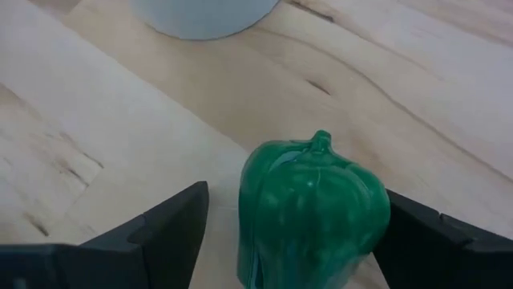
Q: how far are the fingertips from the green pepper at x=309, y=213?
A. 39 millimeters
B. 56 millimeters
A
